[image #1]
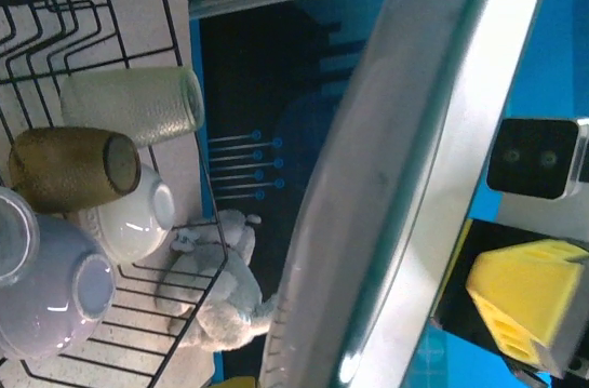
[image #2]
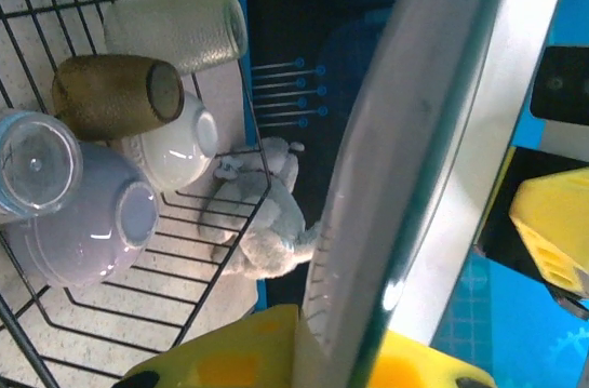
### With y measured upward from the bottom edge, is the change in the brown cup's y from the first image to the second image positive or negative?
positive

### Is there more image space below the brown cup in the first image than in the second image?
no

